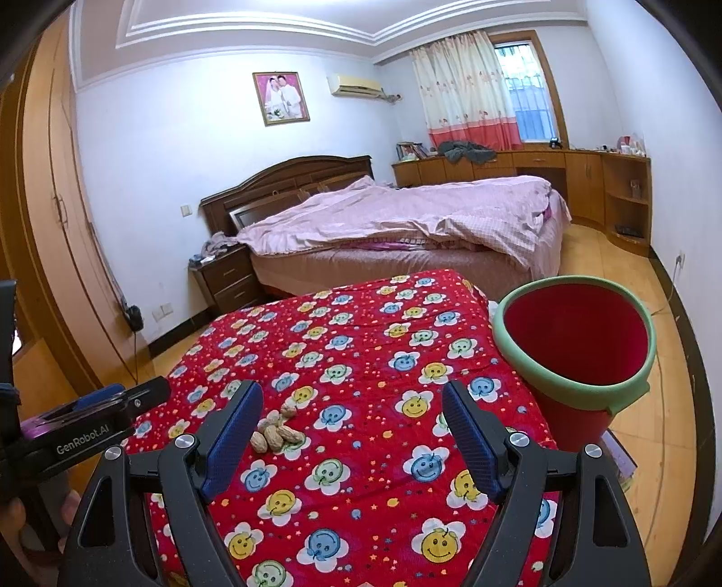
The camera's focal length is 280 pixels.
Guess how far the bin @ (573, 334) is from the lens. (in mm)
Answer: 363 mm
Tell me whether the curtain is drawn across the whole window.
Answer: No, part of the window is left uncovered.
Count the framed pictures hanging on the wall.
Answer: One framed picture.
At what distance from the camera does point (203, 315) appear? (in mm)
Answer: 2107 mm
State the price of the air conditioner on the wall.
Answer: I can't tell what the air conditioner cost from the photo.
Depth to point (142, 356), please. (in mm)
Answer: 1328 mm
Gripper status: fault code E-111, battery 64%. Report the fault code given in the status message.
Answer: E-111
